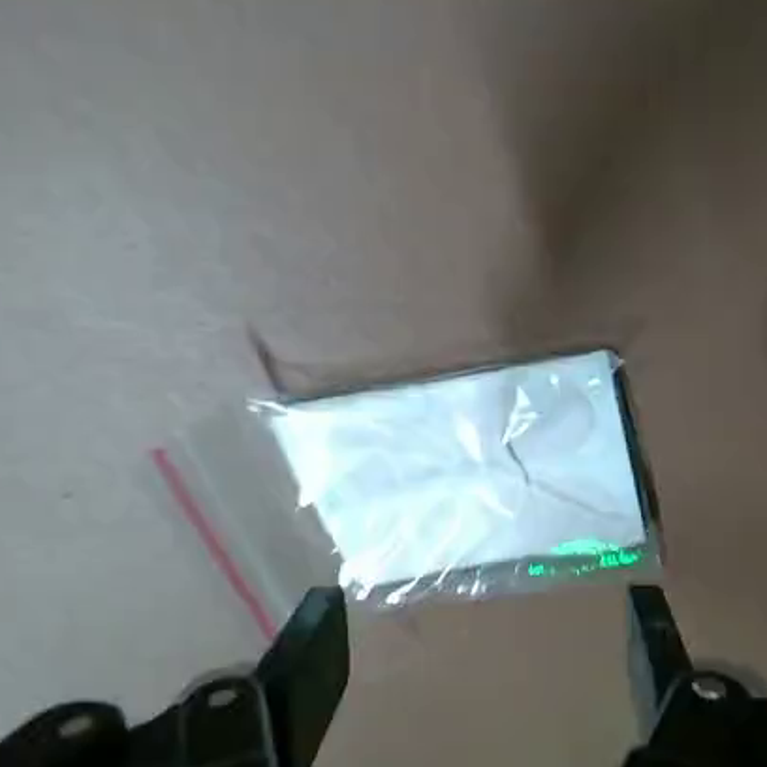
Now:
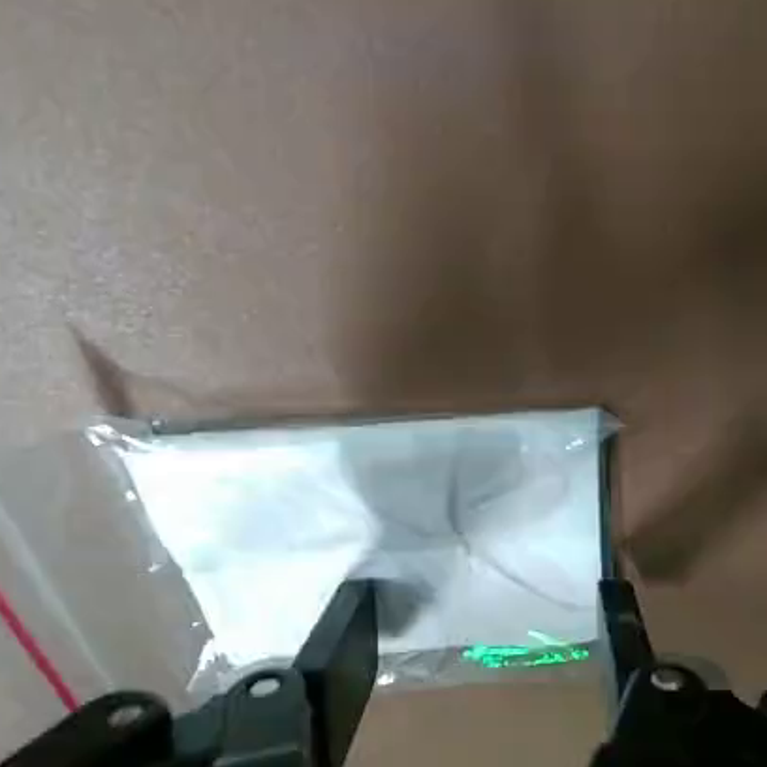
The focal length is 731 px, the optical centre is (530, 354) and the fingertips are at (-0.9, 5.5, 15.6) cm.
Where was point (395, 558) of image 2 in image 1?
[471, 487]
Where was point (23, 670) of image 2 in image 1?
[223, 592]
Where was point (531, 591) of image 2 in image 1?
[580, 506]
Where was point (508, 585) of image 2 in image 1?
[561, 505]
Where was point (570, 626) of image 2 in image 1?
[617, 534]
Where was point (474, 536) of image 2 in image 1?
[530, 464]
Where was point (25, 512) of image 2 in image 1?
[215, 467]
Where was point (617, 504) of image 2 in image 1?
[638, 427]
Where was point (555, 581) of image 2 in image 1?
[599, 495]
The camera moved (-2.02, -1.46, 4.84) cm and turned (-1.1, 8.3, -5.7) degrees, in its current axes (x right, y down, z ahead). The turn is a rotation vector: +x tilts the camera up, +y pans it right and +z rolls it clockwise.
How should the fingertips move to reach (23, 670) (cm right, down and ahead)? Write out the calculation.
Same point in image 1: (223, 592)
Lens distortion: small
Corrected for the turn = (223, 592) rotated by (1.1, -8.3, 5.7) degrees = (68, 555)
Parallax in y = 555 - 670 = -115 px
Pixels from centre = 555 - 354 = 201 px
Depth = (focal length * move down - pixels from centre * move ahead) / parallax = (731 * (-1.46) - 201 * 4.84) / (-115) = (-1067.26 - 972.84) / (-115) = -2040.1 / (-115) = 17.7 cm
Right of the camera = (x - centre x) * depth / focal length = (23 - 530) * 17.7 / 731 = -12.3 cm
Down from the camera = (y - centre y) * depth / focal length = (670 - 354) * 17.7 / 731 = 7.7 cm
From the fingertips = (right, down, depth) - fingertips = (-12.3, 7.7, 17.7) - (-0.9, 5.5, 15.6) = (-11.4, 2.2, 2.1) cm
Would closing now pinch that exact spot? no
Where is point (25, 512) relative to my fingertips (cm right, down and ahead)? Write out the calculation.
Same point in image 1: (215, 467)
Lens distortion: small
Corrected for the turn = (215, 467) rotated by (1.1, -8.3, 5.7) degrees = (71, 421)
Parallax in y = 421 - 512 = -91 px
Pixels from centre = 421 - 354 = 67 px
Depth = (focal length * move down - pixels from centre * move ahead) / parallax = (731 * (-1.46) - 67 * 4.84) / (-91) = (-1067.26 - 324.28) / (-91) = -1391.54 / (-91) = 15.3 cm
Right of the camera = (x - centre x) * depth / focal length = (25 - 530) * 15.3 / 731 = -10.6 cm
Down from the camera = (y - centre y) * depth / focal length = (512 - 354) * 15.3 / 731 = 3.3 cm
From the fingertips = (right, down, depth) - fingertips = (-10.6, 3.3, 15.3) - (-0.9, 5.5, 15.6) = (-9.7, -2.2, -0.3) cm
Would closing now pinch that exact spot? no
